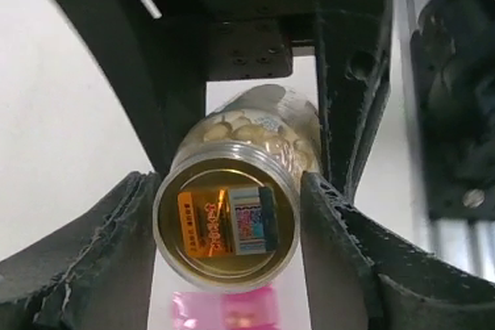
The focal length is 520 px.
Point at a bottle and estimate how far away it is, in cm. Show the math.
Position in the image: (228, 196)
Opposite edges: (172, 166), (299, 204)
Size in pixels = √((299 - 172)² + (204 - 166)²) = 133 px
Physical size ≈ 3.5 cm
Distance from the camera = focal length × physical size / size in pixels = 520 × 3.5 / 133 = 13.7 cm
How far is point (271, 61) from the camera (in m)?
0.21
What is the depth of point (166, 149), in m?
0.18
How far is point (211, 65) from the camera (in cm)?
21.1
